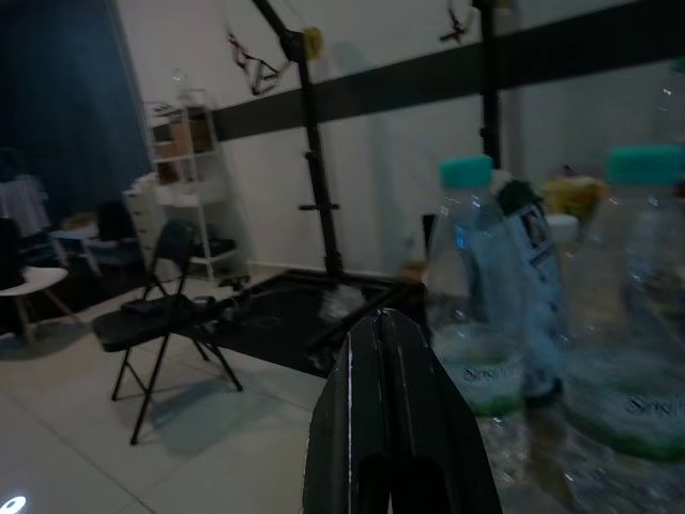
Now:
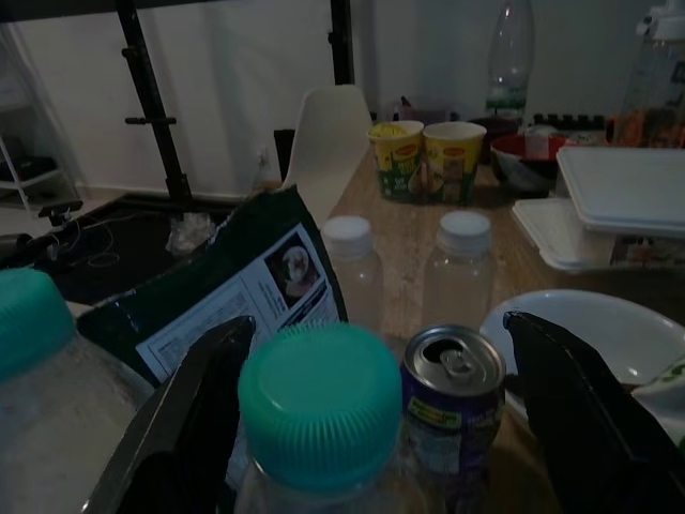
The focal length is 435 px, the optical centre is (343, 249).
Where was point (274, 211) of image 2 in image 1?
[522, 191]
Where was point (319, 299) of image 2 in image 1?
[549, 255]
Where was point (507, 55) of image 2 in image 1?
[669, 126]
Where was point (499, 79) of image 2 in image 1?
hidden
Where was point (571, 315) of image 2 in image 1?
out of view
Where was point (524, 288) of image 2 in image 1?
out of view
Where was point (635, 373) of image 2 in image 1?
out of view
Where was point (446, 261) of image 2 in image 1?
hidden
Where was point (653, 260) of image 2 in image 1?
out of view
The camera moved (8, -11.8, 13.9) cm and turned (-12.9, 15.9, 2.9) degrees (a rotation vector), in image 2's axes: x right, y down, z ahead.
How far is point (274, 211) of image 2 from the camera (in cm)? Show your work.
Same point in image 1: (522, 191)
Lens distortion: small
Without the rotation = (522, 191) rotated by (12.9, -15.9, -2.9) degrees = (393, 88)
Disparity in y = 88 - 211 = -123 px
Pixels from centre = 88 - 249 = -161 px
Depth = (focal length · move down - pixels from centre · move ahead) / disparity = (435 · (-11.8) - (-161) · 13.9) / (-123) = (-5133 - (-2237.9)) / (-123) = -2895.1 / (-123) = 23.5 cm
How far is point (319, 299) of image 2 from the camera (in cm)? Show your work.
Same point in image 1: (549, 255)
Lens distortion: small
Without the rotation = (549, 255) rotated by (12.9, -15.9, -2.9) degrees = (416, 152)
Disparity in y = 152 - 299 = -147 px
Pixels from centre = 152 - 249 = -97 px
Depth = (focal length · move down - pixels from centre · move ahead) / disparity = (435 · (-11.8) - (-97) · 13.9) / (-147) = (-5133 - (-1348.3)) / (-147) = -3784.7 / (-147) = 25.7 cm
